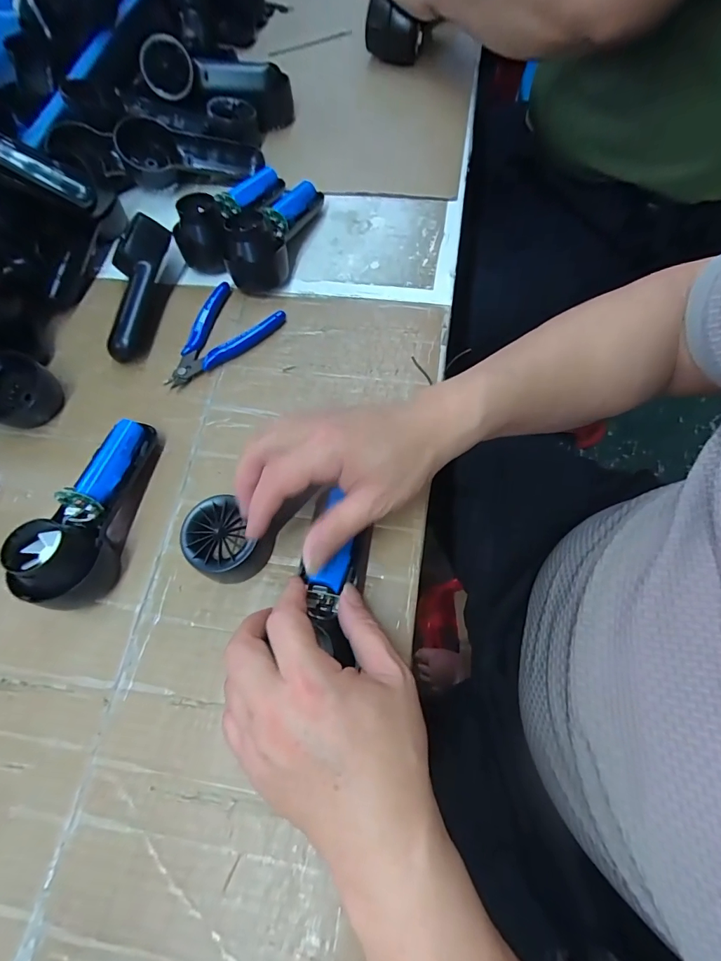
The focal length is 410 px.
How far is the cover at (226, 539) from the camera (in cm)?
30.4
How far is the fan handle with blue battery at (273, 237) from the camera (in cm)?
41.5
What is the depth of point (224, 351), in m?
0.379
